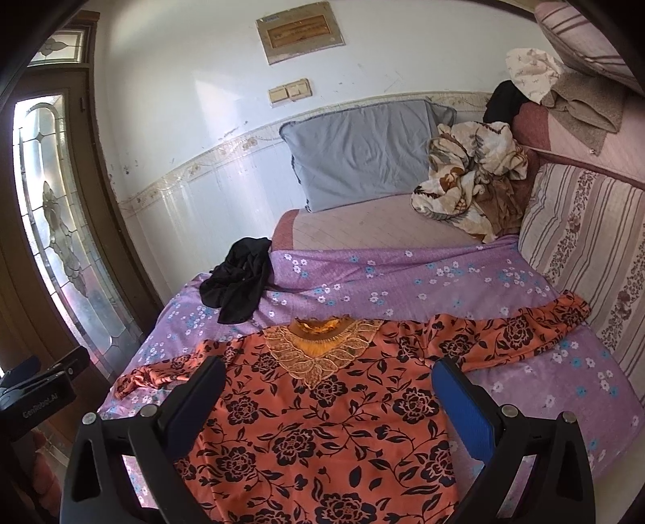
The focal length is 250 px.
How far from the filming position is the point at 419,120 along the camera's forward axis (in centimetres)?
70.8

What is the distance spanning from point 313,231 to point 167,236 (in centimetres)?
86.6

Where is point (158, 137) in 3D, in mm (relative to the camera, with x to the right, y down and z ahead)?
(-821, -716, 843)

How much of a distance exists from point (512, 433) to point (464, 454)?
0.304 m

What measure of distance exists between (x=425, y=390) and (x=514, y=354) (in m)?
0.188

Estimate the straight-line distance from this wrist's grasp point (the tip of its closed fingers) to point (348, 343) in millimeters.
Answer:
403

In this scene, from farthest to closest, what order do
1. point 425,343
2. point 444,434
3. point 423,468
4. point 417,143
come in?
point 417,143, point 425,343, point 444,434, point 423,468

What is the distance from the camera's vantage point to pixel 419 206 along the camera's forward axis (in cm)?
70.6

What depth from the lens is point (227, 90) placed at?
75.3 cm

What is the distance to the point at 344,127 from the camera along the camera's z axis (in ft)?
2.468

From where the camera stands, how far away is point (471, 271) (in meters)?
0.627

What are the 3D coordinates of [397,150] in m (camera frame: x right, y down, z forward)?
(0.248, -0.472, 0.757)

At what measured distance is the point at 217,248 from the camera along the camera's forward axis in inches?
44.45

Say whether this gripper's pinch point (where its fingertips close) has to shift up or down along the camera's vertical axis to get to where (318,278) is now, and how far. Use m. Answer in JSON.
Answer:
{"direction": "up", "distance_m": 0.055}

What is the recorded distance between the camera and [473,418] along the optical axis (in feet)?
0.229

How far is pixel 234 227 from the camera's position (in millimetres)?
1070

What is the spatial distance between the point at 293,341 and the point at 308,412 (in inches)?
8.13

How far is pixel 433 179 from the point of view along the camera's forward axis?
72.1 cm

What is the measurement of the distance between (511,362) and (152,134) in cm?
157.3

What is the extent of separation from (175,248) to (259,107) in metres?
0.827

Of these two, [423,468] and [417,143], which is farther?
[417,143]

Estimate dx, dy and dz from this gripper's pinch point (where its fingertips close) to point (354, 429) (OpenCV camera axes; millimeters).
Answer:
(41, 185, 199)

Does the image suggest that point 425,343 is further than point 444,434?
Yes

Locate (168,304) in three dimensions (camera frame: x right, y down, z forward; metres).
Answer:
(-0.676, 0.089, 0.904)

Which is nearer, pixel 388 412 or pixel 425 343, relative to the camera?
pixel 388 412

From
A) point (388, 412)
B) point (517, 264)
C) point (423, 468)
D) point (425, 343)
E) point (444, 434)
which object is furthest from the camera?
point (517, 264)

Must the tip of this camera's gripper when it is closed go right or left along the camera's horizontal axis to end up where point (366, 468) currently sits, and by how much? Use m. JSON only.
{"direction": "right", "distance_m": 0.054}
